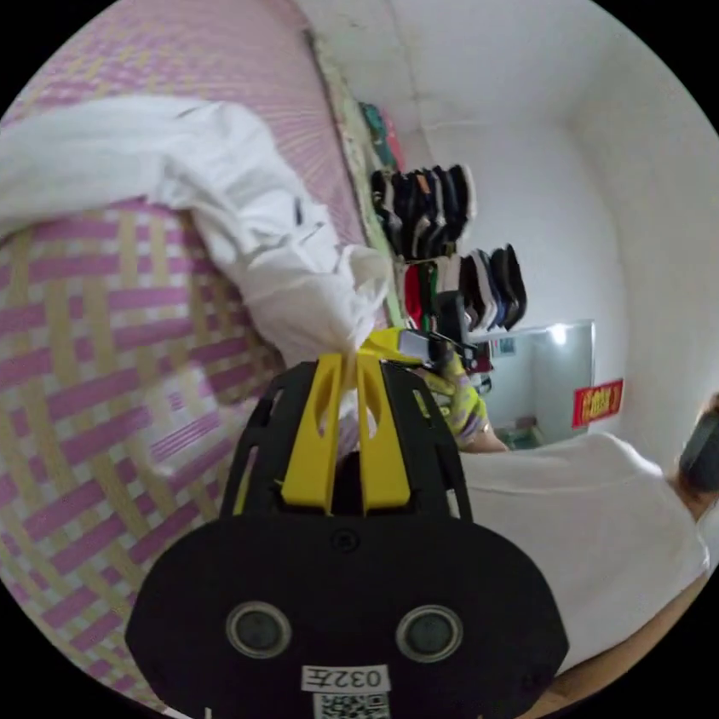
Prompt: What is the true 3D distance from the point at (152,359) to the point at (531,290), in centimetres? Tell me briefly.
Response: The Euclidean distance from the point at (152,359) to the point at (531,290) measures 294.9 cm.

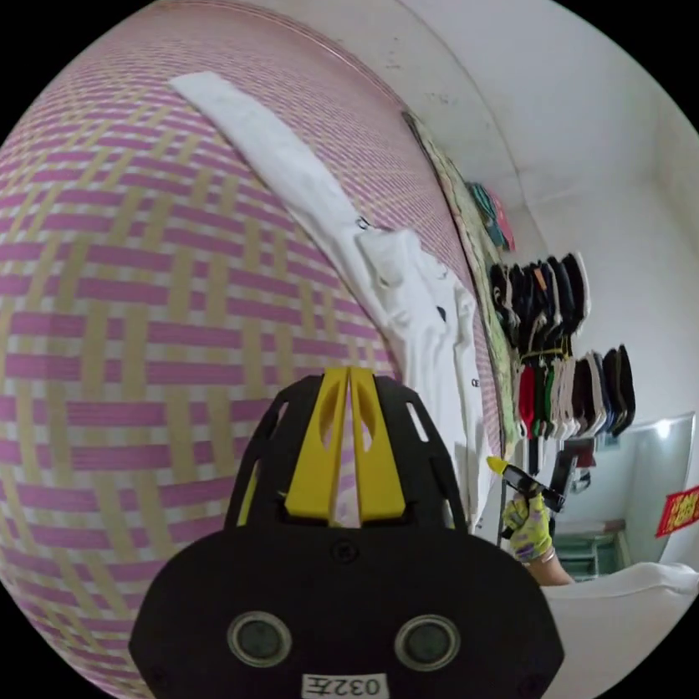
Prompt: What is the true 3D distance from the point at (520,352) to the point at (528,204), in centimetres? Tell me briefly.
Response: The Euclidean distance from the point at (520,352) to the point at (528,204) measures 203.8 cm.

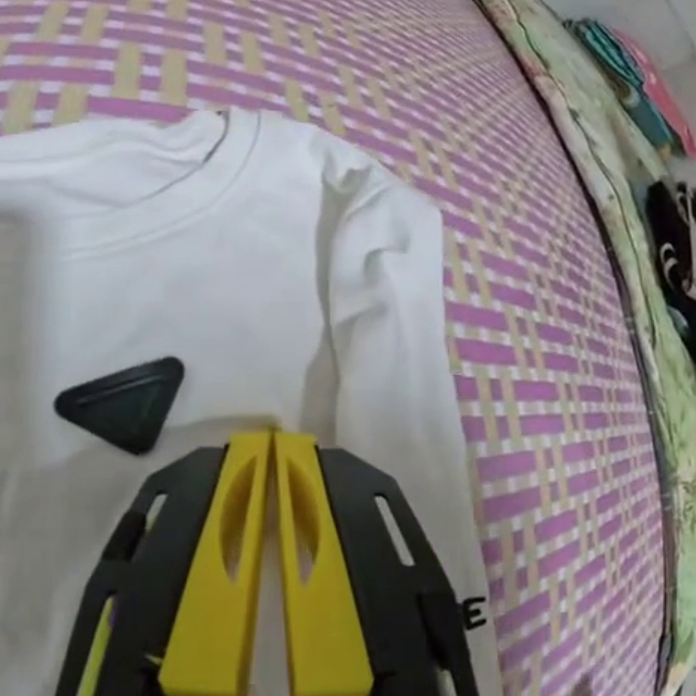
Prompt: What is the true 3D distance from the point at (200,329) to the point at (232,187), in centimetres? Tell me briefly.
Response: The Euclidean distance from the point at (200,329) to the point at (232,187) measures 8.9 cm.

